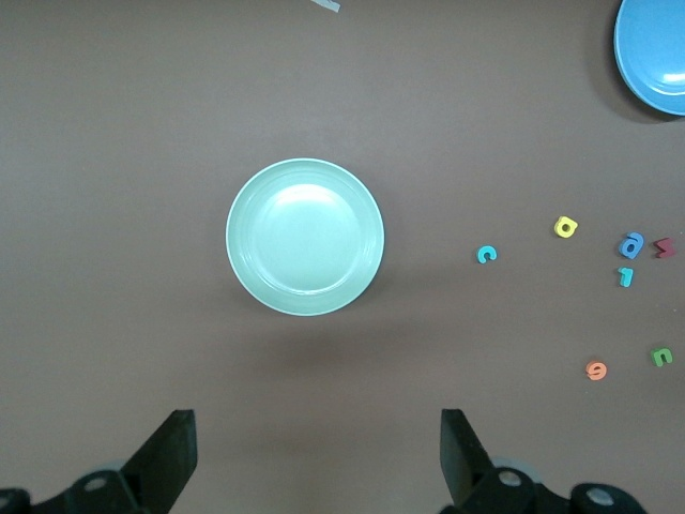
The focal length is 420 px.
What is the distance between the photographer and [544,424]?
23.35 inches

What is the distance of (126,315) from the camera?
1.814 ft

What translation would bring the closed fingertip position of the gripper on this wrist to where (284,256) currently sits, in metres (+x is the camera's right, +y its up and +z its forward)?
(-0.070, 0.069, 0.377)

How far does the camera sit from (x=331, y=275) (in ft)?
1.791

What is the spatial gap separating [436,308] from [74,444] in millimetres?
540

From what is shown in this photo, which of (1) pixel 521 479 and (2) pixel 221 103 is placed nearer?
(1) pixel 521 479

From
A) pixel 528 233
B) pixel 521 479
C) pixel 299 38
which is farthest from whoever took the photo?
pixel 528 233

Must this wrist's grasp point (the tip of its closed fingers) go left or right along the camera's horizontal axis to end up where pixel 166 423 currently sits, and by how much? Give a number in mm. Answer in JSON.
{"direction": "left", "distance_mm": 49}

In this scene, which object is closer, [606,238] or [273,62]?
[273,62]

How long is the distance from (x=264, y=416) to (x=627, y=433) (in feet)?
1.725

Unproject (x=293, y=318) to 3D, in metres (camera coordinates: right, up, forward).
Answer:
(-0.070, -0.076, 0.560)

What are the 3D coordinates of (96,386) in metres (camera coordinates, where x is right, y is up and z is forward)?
(-0.343, -0.171, 0.566)

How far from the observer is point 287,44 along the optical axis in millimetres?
509

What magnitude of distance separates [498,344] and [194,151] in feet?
1.573

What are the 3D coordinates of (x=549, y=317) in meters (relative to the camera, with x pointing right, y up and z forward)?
(0.281, -0.077, 0.570)

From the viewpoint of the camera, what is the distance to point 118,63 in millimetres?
507

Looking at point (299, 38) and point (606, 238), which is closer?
point (299, 38)

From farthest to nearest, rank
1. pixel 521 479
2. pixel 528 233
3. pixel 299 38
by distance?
1. pixel 528 233
2. pixel 299 38
3. pixel 521 479

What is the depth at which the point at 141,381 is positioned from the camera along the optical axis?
0.567m

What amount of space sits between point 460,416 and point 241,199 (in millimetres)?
430

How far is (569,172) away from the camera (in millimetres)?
542

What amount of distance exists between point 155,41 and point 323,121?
0.226m

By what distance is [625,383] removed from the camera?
58.8cm

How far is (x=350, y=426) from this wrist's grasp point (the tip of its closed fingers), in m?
0.454

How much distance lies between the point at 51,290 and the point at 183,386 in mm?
214

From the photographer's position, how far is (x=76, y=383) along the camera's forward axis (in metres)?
0.565

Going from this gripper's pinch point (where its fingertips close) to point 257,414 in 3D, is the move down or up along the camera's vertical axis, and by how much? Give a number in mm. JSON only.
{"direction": "down", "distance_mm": 152}
